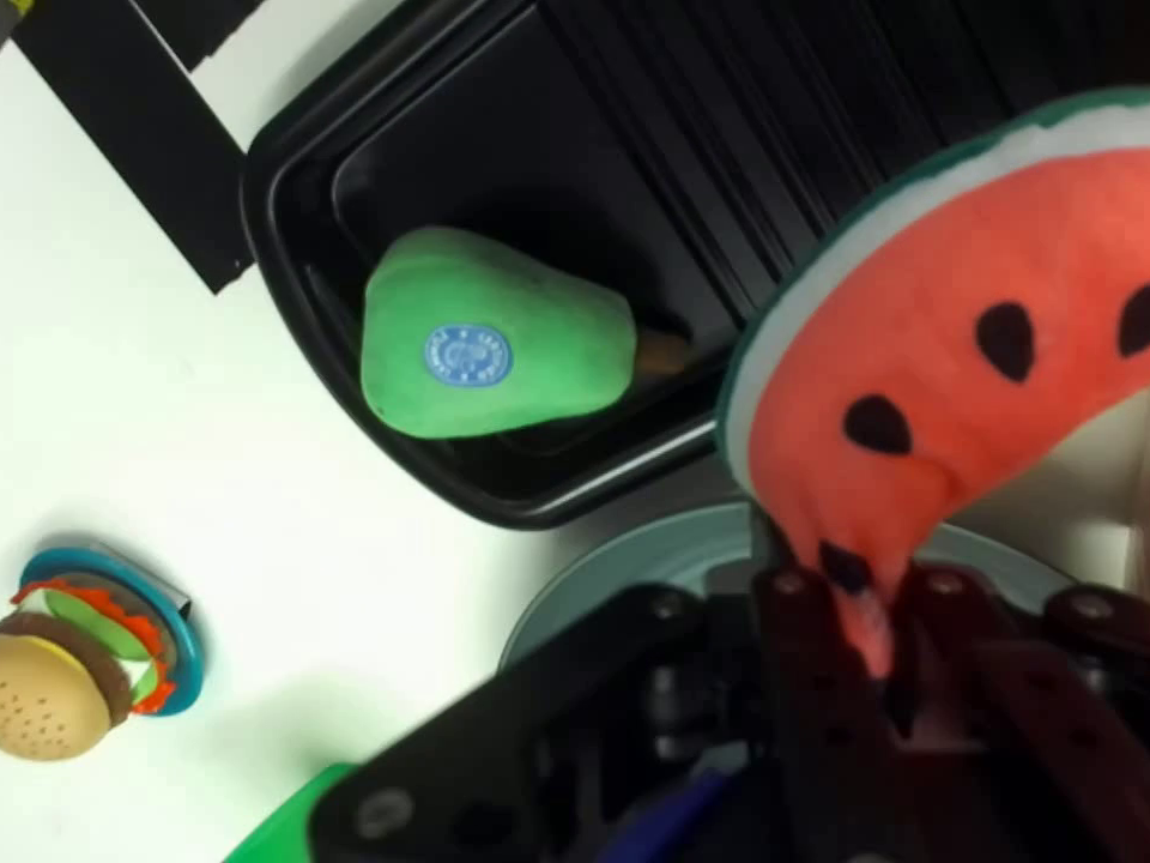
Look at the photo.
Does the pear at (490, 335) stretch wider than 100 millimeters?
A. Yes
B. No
B.
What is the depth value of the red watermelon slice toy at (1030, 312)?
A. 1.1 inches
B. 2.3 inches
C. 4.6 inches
C.
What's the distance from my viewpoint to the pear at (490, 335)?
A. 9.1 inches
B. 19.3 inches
A.
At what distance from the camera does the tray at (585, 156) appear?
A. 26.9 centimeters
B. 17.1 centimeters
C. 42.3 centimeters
A.
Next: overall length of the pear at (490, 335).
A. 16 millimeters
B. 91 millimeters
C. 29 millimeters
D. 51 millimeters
B.
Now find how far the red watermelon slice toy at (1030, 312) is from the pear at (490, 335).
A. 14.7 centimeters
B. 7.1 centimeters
A.
